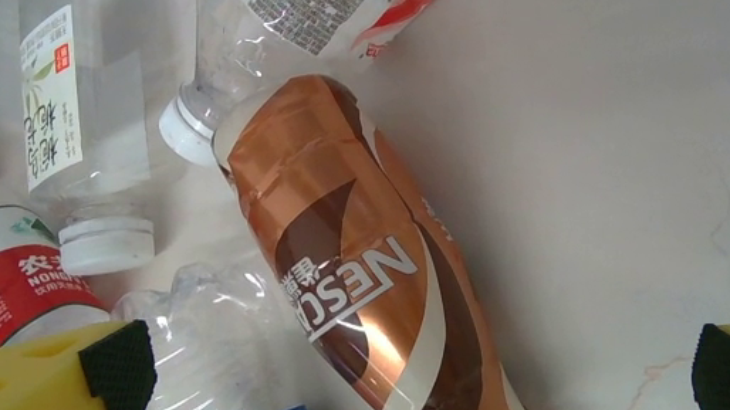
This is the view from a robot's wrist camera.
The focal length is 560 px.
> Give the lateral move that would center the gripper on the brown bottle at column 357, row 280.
left 1.9 cm
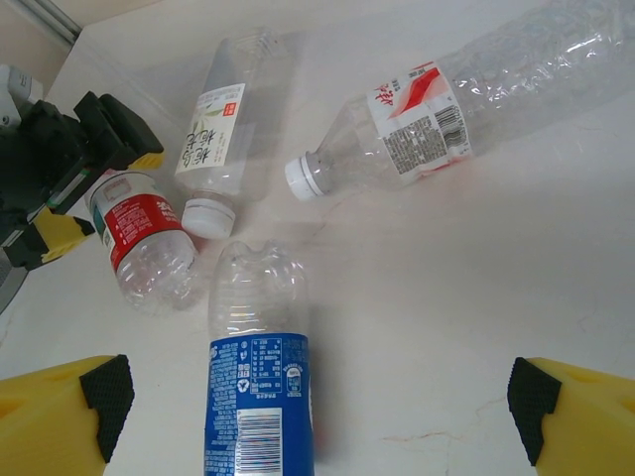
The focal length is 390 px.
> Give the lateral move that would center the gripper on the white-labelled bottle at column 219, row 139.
left 8.0 cm
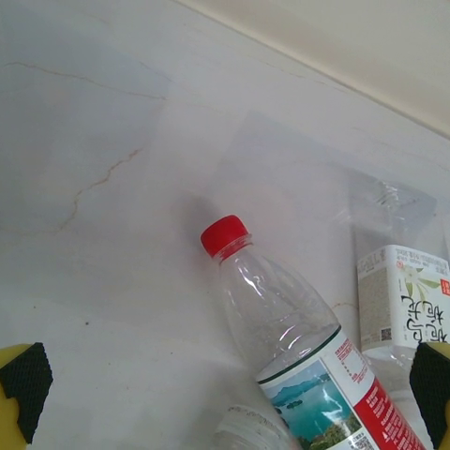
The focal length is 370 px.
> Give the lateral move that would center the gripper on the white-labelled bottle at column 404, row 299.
right 13.3 cm
